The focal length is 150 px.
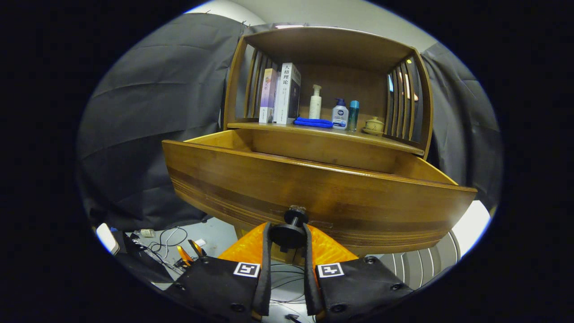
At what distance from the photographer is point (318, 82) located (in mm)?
535

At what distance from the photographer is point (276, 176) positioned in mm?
141

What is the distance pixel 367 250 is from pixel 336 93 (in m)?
0.633

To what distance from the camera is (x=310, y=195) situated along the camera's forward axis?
13.9 centimetres

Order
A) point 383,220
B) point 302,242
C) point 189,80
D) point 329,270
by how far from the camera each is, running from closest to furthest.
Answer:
1. point 329,270
2. point 302,242
3. point 383,220
4. point 189,80

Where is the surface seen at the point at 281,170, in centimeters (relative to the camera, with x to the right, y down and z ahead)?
(-0.9, 0.3, 13.6)

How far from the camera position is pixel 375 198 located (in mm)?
123

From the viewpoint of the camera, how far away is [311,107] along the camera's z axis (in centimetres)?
49.1

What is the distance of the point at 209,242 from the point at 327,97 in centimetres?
100.5

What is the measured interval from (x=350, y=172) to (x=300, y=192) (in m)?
0.053

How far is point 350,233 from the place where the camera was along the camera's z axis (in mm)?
147

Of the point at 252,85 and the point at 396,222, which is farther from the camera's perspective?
the point at 252,85

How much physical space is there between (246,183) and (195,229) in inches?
32.84

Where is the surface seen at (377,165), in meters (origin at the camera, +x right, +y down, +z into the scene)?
(0.230, -0.007, 0.343)

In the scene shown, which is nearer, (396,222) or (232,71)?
(396,222)

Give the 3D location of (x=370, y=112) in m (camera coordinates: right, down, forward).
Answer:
(0.339, -0.267, 0.520)

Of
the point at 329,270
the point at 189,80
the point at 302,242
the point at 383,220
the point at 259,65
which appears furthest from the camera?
the point at 189,80

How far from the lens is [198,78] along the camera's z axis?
0.594 m

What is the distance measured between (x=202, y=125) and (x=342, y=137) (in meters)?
0.796

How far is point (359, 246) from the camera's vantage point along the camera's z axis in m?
0.151

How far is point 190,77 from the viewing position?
0.553 metres

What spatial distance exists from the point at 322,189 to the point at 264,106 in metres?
0.395

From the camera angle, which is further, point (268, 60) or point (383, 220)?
point (268, 60)
